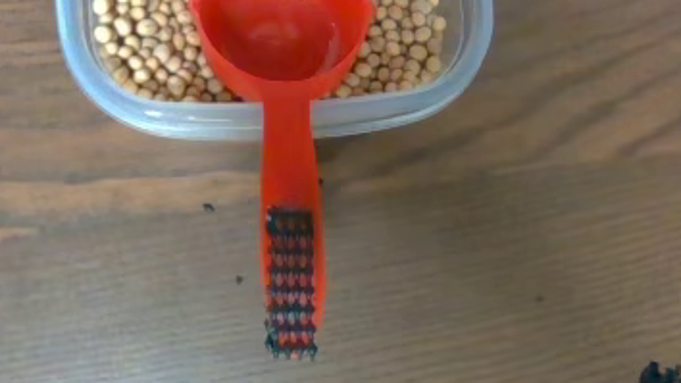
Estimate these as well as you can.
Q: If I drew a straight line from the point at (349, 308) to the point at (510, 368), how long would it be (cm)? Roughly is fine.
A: Roughly 8 cm in a straight line.
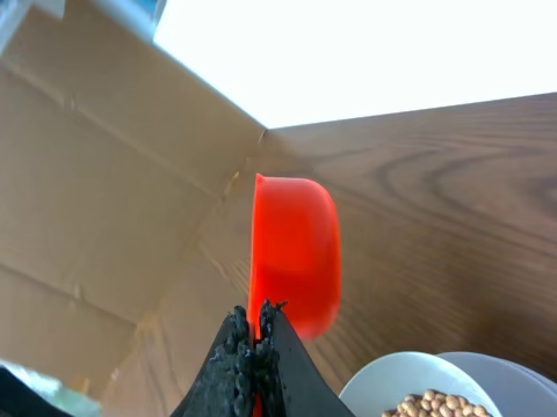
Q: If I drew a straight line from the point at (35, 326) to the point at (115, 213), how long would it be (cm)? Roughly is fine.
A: Roughly 32 cm in a straight line.
